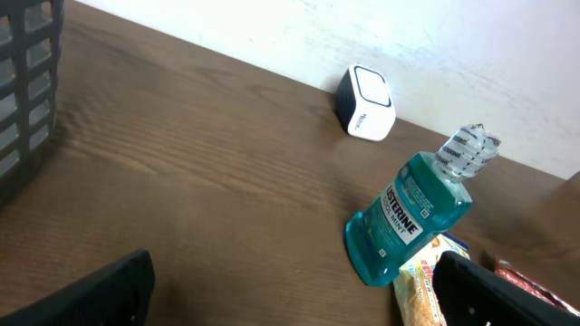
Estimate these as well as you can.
(1) From fingertips to the bottle, what's the distance?
Solution: 18.3 cm
